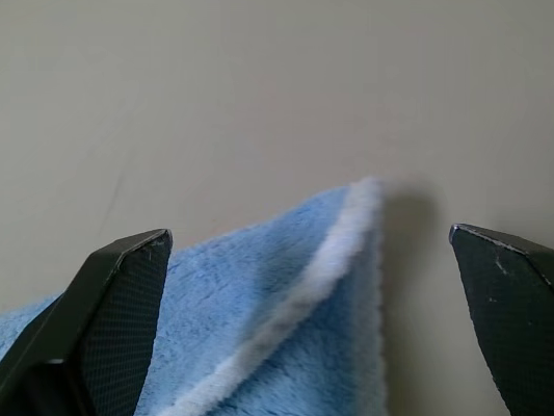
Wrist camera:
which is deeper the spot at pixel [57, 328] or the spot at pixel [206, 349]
spot at pixel [206, 349]
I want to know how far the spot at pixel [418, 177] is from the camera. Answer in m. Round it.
0.14
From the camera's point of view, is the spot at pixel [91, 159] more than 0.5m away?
No
